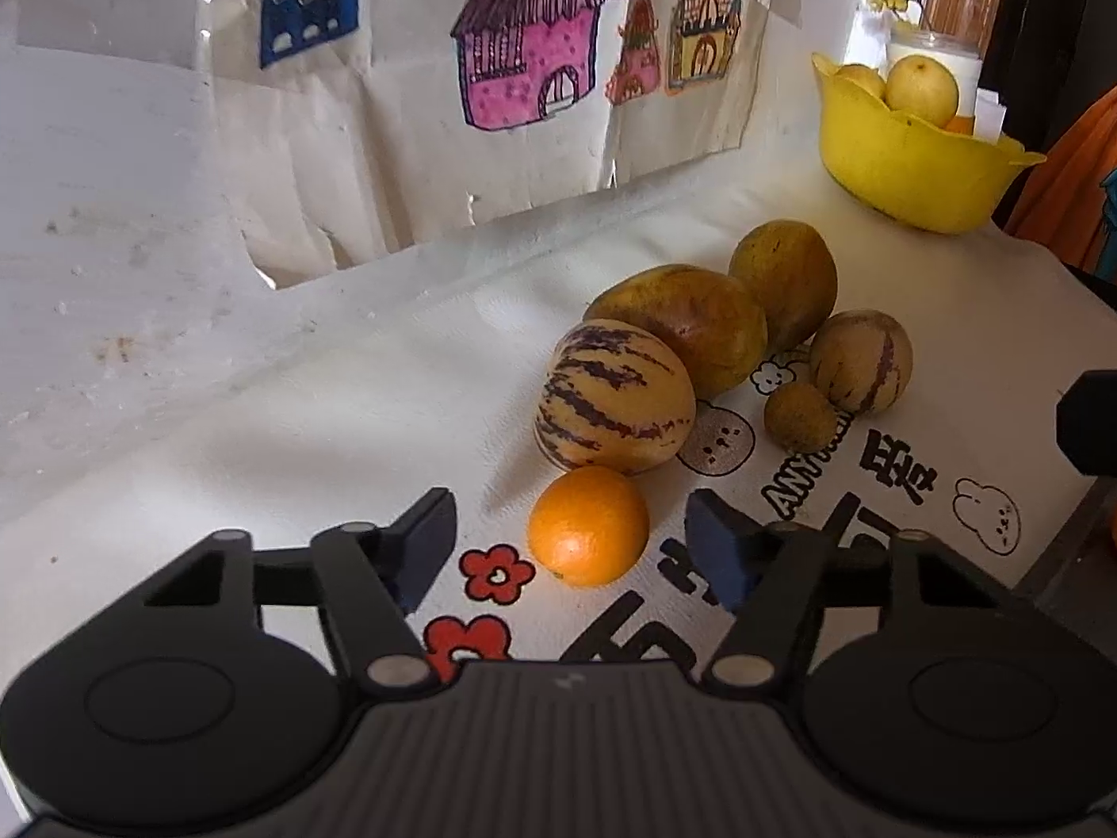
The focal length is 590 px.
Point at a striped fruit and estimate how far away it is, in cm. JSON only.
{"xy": [615, 403], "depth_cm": 16.9}
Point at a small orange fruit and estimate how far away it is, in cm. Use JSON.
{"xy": [589, 522], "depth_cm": 15.4}
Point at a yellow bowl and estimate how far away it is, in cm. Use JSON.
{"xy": [942, 181], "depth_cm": 36.2}
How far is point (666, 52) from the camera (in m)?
0.287
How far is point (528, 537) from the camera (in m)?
0.161
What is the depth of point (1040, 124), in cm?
57.7
